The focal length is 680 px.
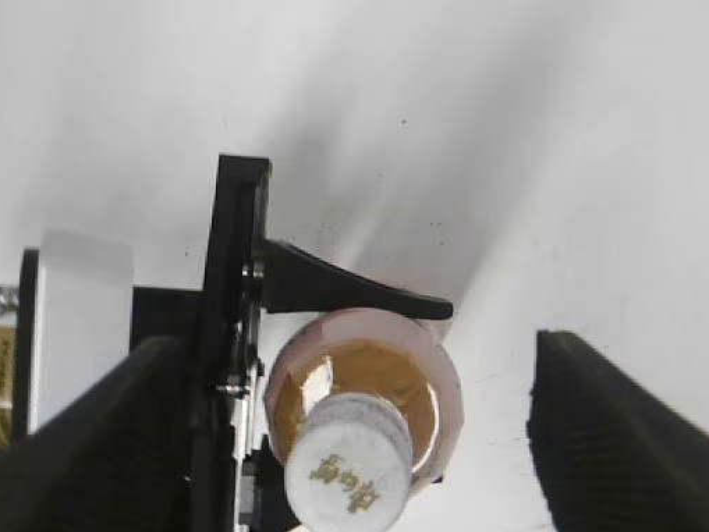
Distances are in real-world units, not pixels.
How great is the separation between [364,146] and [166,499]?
0.278 meters

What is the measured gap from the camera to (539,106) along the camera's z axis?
358 millimetres

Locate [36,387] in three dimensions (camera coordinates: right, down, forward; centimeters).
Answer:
(-7.4, 2.8, 16.4)

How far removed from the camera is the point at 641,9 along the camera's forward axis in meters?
0.350

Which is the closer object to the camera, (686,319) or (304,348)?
(304,348)

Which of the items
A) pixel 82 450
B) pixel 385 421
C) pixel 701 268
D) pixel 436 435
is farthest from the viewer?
pixel 701 268

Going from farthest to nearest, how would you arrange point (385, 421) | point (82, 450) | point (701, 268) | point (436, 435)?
point (701, 268) → point (436, 435) → point (385, 421) → point (82, 450)

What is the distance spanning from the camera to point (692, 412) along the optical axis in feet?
1.194

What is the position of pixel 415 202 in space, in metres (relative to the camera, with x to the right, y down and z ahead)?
(0.033, -0.034, 0.368)

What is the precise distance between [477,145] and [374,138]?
5.5 centimetres

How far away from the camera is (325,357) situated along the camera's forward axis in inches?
8.09

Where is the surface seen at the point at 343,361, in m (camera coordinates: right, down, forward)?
(-0.003, 0.028, 0.203)

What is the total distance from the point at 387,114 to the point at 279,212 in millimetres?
79

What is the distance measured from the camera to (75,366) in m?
0.166

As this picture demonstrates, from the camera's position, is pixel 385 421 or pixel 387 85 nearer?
pixel 385 421

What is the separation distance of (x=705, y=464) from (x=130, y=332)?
13.2 cm

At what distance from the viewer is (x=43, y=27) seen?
0.378m

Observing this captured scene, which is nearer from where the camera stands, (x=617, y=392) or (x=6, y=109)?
(x=617, y=392)

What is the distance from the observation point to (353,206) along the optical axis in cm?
37.1

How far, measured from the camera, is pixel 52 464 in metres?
0.080

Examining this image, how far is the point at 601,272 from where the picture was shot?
0.362 m

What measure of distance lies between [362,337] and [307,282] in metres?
0.041

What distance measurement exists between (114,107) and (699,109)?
1.025 feet
